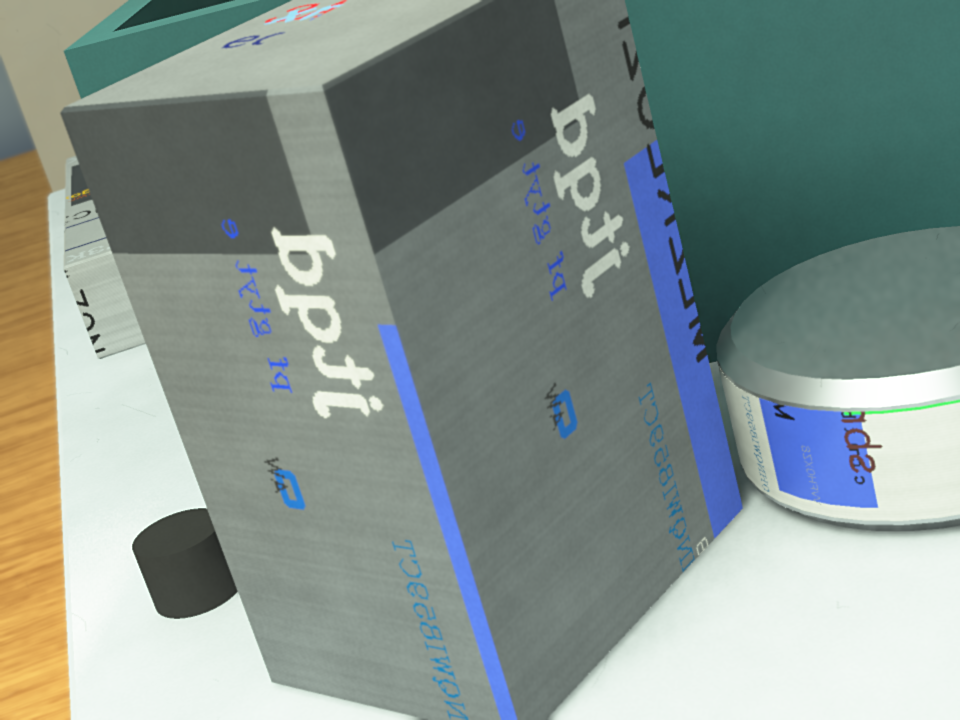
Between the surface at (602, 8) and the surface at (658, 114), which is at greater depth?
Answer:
The surface at (658, 114)
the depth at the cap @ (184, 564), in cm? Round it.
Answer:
38 cm
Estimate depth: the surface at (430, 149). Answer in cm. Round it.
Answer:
28 cm
